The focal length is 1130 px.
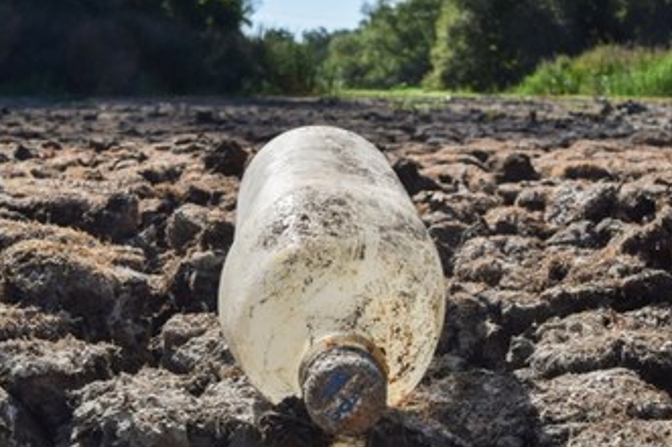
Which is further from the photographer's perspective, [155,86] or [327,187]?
[155,86]

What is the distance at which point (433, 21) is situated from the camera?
77.2 m

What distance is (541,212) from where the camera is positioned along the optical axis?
4.22 meters

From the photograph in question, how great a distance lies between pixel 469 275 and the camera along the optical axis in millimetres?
3406

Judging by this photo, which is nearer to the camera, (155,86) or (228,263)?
(228,263)

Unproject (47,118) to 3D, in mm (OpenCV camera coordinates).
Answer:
(-2294, -835, 9030)

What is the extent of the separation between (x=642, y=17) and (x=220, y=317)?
41380mm

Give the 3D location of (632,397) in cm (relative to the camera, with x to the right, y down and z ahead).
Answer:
(62, 37, 238)

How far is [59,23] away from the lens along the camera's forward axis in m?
18.7

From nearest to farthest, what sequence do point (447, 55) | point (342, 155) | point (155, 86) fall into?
1. point (342, 155)
2. point (155, 86)
3. point (447, 55)

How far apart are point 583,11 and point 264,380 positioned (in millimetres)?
44155

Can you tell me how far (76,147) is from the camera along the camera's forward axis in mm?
6298

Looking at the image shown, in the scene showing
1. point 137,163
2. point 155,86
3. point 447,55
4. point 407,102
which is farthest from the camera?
point 447,55

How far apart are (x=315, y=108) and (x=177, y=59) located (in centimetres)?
787

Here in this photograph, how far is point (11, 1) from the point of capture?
59.8 ft

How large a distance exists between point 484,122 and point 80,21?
11289 millimetres

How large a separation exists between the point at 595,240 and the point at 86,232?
1.73 metres

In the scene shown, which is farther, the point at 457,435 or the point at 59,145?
the point at 59,145

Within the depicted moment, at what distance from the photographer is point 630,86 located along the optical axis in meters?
21.2

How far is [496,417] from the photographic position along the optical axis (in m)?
2.41

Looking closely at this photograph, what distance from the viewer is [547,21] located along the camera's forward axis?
148 feet

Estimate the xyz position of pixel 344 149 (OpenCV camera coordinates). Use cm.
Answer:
(2, -23, 344)

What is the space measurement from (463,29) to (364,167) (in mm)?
47108
